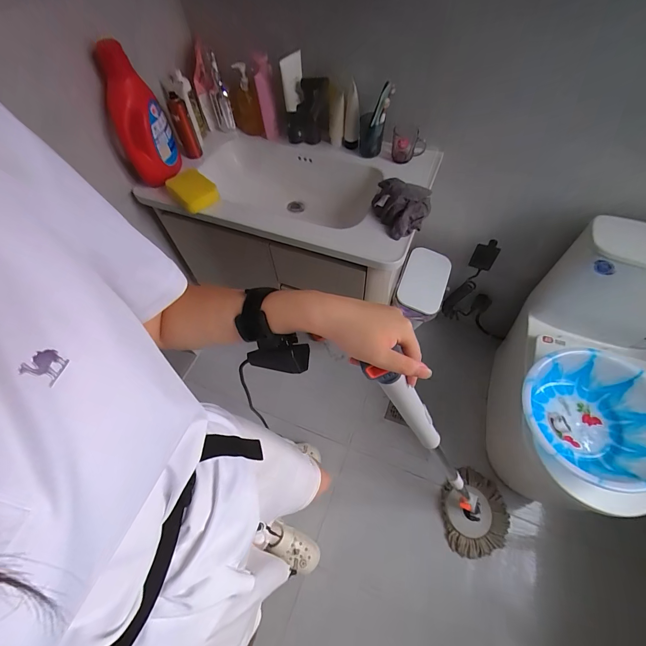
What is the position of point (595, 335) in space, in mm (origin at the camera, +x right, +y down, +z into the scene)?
(818, 37, 973)

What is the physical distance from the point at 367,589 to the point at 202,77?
162.9cm

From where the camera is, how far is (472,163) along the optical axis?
885 mm

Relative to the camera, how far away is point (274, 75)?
797mm

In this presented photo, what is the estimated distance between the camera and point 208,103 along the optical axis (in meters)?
0.92

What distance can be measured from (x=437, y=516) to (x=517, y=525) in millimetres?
264

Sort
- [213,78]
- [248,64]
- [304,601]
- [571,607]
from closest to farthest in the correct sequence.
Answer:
[248,64] < [213,78] < [304,601] < [571,607]

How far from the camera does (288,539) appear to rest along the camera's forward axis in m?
1.00

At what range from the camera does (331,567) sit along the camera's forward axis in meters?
1.09

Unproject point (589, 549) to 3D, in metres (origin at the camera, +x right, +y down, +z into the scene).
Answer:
(0.991, 0.842, 1.207)

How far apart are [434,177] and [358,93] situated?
321 mm

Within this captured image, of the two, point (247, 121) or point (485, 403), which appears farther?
point (485, 403)

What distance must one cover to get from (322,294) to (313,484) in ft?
1.58

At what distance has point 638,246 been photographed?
77.7 cm

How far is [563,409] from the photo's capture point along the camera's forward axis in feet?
2.87

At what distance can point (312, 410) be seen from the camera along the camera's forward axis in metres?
1.26

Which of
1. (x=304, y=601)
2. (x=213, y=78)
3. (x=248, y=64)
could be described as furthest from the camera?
(x=304, y=601)

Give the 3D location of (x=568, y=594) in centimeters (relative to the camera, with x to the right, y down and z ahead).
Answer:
(89.6, 99.2, 118.1)

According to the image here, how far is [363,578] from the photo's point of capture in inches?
42.68

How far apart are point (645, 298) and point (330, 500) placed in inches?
43.86

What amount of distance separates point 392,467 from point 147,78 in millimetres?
1397
